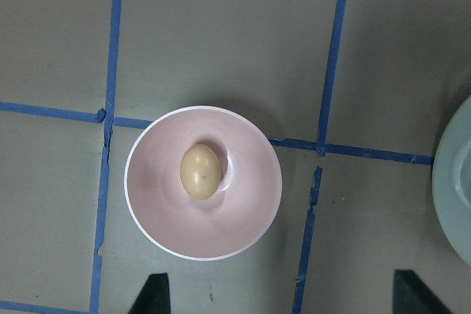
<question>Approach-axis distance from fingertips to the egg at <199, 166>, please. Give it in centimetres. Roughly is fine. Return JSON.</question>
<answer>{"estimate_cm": 20}</answer>
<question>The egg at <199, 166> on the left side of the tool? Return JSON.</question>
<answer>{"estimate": true}</answer>
